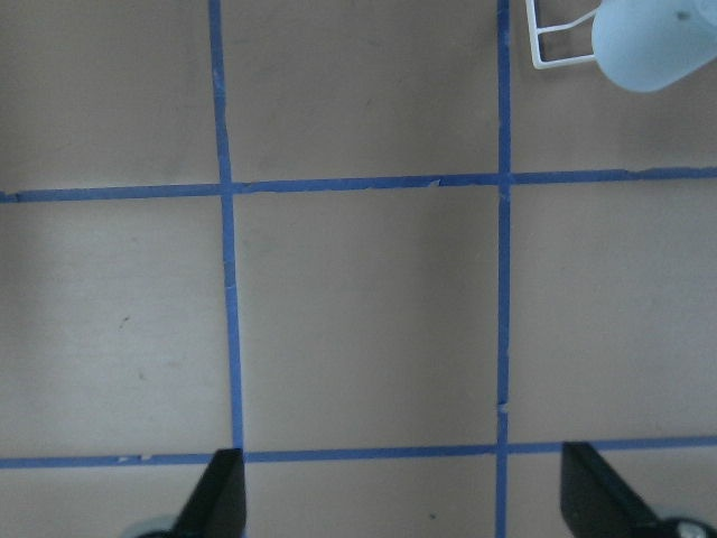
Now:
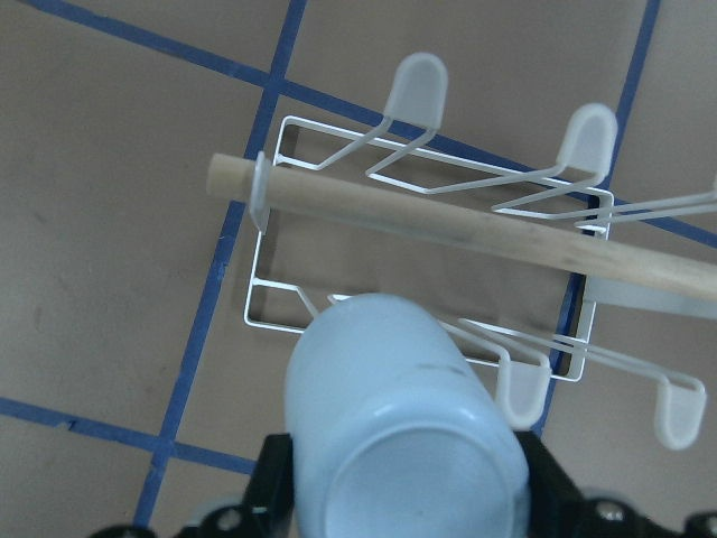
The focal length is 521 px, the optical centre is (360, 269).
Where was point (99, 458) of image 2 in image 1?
[463, 199]
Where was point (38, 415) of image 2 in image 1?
[415, 181]
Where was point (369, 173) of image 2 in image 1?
out of view
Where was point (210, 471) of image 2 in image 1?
[541, 186]
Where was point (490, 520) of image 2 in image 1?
out of view
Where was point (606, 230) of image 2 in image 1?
out of view
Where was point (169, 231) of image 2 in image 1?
[460, 21]
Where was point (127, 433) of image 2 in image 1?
[476, 176]
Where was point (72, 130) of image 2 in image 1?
out of view
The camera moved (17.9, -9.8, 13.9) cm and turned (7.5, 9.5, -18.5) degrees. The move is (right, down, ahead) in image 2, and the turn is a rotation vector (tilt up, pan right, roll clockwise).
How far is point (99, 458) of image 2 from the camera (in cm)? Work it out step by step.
Match in image 1: (463, 199)
Lens distortion: small
Corrected for the turn = (463, 199) rotated by (-7.5, -9.5, 18.5) degrees = (382, 289)
Shift in x = 382 − 99 = 283 px
Pixels from centre = 382 − 360 = 22 px
Depth = (focal length × move right − pixels from centre × move ahead) ÷ shift = (521 × 17.9 − 22 × 13.9) ÷ 283 = (9325.9 − 305.8) ÷ 283 = 9020.1 ÷ 283 = 31.9 cm
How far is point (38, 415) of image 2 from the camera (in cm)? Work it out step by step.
Match in image 1: (415, 181)
Lens distortion: small
Corrected for the turn = (415, 181) rotated by (-7.5, -9.5, 18.5) degrees = (343, 257)
Shift in x = 343 − 38 = 305 px
Pixels from centre = 343 − 360 = -17 px
Depth = (focal length × move right − pixels from centre × move ahead) ÷ shift = (521 × 17.9 − (-17) × 13.9) ÷ 305 = (9325.9 − (-236.3)) ÷ 305 = 9562.2 ÷ 305 = 31.4 cm
